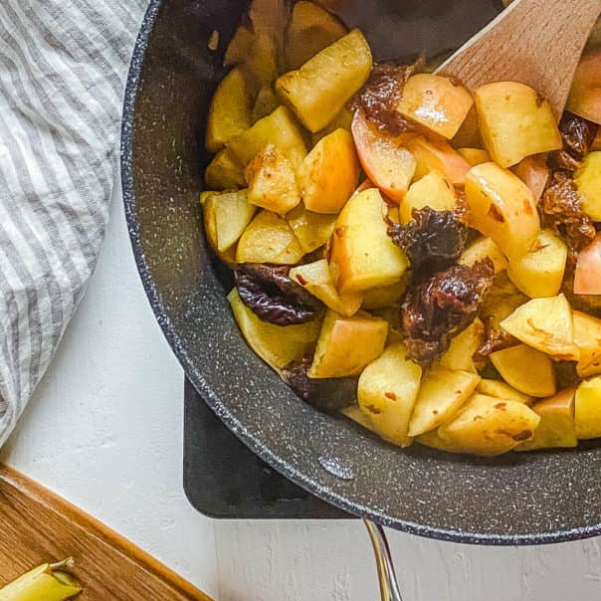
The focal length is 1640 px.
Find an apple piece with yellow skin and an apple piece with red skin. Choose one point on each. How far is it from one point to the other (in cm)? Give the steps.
Apple piece with yellow skin: at (489, 426), depth ≈ 58.2 cm
Apple piece with red skin: at (382, 158), depth ≈ 60.0 cm
Difference across the image ≈ 10.2 cm
Depth difference = 60.0 - 58.2 = 1.8 cm
Total distance = √(difference across the image² + depth difference²) = √(10.2² + 1.8²) = 10.4 cm
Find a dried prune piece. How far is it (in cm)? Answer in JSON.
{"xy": [442, 307], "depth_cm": 57.3}
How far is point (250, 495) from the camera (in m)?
0.621
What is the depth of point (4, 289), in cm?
62.6
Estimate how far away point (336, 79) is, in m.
0.608
